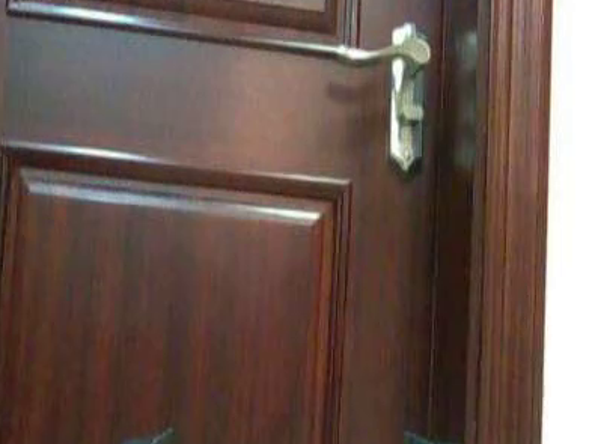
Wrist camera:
what depth is the spot at pixel (574, 408) at
Answer:
56.3 centimetres
Depth to the spot at pixel (166, 303), please.
Answer:
60.5 centimetres
Which is nearest the camera out of the spot at pixel (464, 270) and the spot at pixel (390, 125)?
Answer:
the spot at pixel (464, 270)
How distant is the spot at pixel (574, 408) from the spot at pixel (562, 197)?
Answer:
18.2 centimetres
Estimate, in the real 3D scene, the distance from the spot at pixel (390, 125) to the spot at pixel (515, 288).
Answer:
22.6 centimetres
Please report the distance between the lens and the spot at pixel (458, 277).
Answer:
58.4 centimetres
Give me the range from the camera to the spot at pixel (562, 197).
Answer:
59.2 centimetres
Length of the straight line joining the spot at pixel (166, 303) and the spot at pixel (458, 277)?
Answer:
35.5 centimetres
